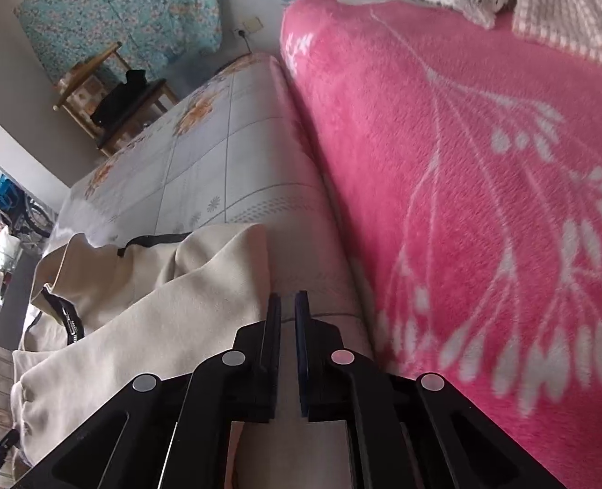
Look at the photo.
Distance between the jacket at <169, 298> and the spot at <374, 441> please
Give it in millimetres. Not visible? Then just say "not visible".
Answer:
141mm.
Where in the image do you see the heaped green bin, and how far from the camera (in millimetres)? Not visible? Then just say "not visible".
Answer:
not visible
Verify: the spot at <323, 100> has smaller depth from the camera than the pink blanket at <491, 204>. Not visible? Then just say "not visible".
Answer:
No.
